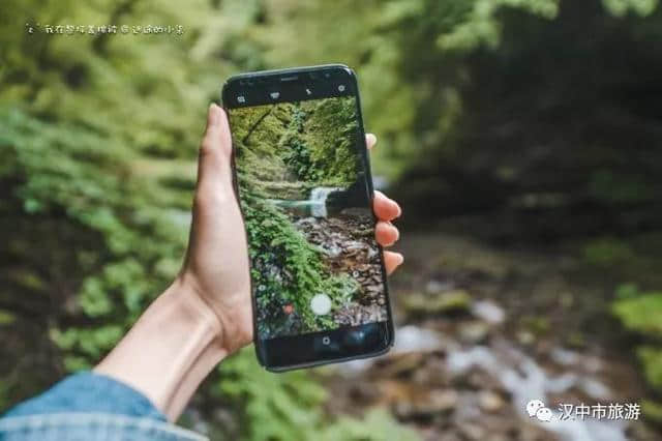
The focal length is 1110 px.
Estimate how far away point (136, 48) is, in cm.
78.9
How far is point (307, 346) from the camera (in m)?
0.53
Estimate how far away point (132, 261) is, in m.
0.73
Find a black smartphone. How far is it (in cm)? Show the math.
Pixel: (308, 215)
Opposite edges: (288, 70), (327, 362)
Span in pixels = √((327 - 288)² + (362 - 70)²) = 295 px
Physical span ≈ 14.4 cm
Distance = focal length · physical span / span in pixels = 1110 · 14.4 / 295 = 54.2 cm
